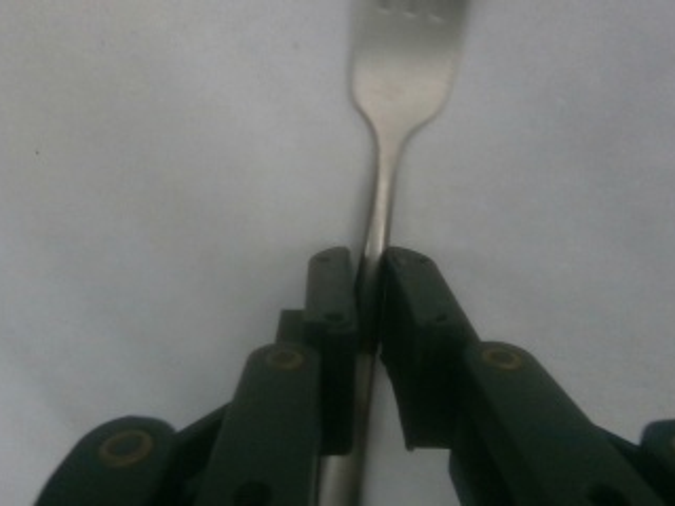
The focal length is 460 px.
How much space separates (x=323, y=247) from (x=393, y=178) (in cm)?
2.3

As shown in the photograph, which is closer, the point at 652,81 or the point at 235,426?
the point at 235,426

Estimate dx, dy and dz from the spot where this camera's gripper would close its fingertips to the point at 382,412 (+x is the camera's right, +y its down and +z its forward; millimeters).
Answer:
(4, 26, -14)

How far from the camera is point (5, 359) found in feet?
0.364

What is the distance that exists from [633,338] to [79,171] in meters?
0.138

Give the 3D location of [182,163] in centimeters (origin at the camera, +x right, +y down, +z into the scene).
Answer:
(-3.6, -2.1, 10.6)

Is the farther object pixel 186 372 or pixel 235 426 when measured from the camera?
pixel 186 372

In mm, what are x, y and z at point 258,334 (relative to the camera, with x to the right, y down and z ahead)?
(-19, 20, 110)

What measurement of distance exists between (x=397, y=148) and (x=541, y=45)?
3.9 centimetres

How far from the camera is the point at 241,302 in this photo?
0.359ft

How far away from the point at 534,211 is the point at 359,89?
0.049 meters

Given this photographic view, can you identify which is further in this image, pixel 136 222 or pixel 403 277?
pixel 136 222

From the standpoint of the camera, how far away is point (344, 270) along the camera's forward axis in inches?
3.37

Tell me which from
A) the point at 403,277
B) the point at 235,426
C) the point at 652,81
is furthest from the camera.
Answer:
the point at 652,81

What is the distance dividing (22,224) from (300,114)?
2.83 inches

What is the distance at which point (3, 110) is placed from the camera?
10.5cm

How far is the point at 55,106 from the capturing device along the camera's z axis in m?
0.105

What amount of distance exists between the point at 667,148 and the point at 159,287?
12.3cm

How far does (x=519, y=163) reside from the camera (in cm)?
10.6

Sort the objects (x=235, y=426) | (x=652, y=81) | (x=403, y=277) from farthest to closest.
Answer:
(x=652, y=81) → (x=403, y=277) → (x=235, y=426)

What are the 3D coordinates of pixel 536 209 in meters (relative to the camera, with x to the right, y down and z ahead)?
(0.046, -0.010, 0.107)

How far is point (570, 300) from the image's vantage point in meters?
0.110

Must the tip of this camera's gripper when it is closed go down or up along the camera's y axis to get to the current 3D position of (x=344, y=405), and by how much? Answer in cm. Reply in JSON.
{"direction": "down", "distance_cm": 1.7}

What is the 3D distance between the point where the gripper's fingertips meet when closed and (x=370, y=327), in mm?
20

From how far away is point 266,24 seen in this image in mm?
103

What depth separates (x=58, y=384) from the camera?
0.112m

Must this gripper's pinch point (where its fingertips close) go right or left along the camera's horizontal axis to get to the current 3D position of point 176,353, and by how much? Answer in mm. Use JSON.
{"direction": "left", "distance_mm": 46}
